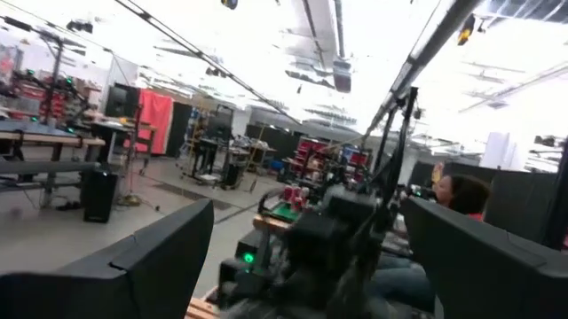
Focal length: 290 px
A string stretched from the spot at pixel column 478, row 149 to the spot at pixel column 153, row 111 would measure 6.04 m.
Of the spot at pixel column 525, row 34 and the spot at pixel column 287, row 61, the one with the larger depth is the spot at pixel column 287, row 61.
The distance separating the spot at pixel column 34, row 177 and the spot at pixel column 328, row 89 is roughly 4.57 m.
The spot at pixel column 328, row 89 is at a depth of 5.47 m.
The spot at pixel column 34, row 177 sits 3.18 m from the camera.
